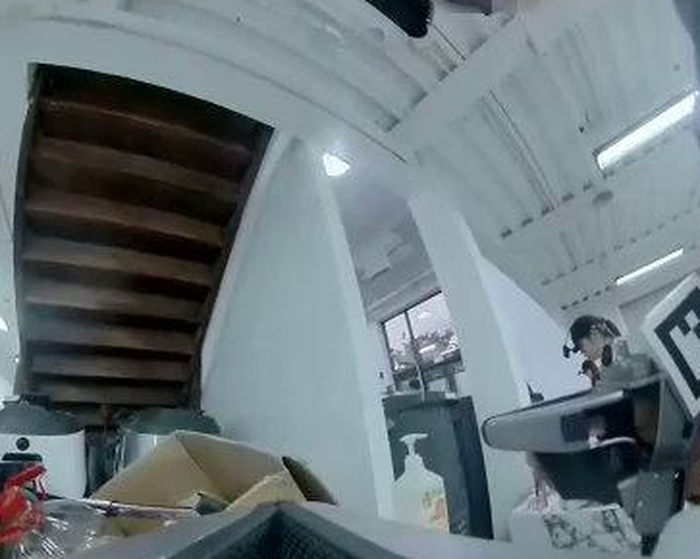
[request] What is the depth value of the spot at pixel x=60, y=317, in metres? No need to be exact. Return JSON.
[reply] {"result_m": 1.3}
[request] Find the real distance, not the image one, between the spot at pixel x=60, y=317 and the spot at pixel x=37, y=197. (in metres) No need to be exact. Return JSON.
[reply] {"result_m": 0.8}
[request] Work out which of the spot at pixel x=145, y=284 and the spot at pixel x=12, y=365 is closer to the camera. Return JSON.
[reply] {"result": "spot at pixel x=145, y=284"}
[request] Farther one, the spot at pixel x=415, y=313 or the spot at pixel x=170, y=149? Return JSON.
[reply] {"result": "spot at pixel x=415, y=313"}
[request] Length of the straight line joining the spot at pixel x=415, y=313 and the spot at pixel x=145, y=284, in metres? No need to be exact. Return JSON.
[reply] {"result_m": 5.8}
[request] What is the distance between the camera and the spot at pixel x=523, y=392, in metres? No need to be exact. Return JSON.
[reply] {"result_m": 1.4}
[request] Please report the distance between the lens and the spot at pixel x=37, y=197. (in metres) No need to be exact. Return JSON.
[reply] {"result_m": 1.0}
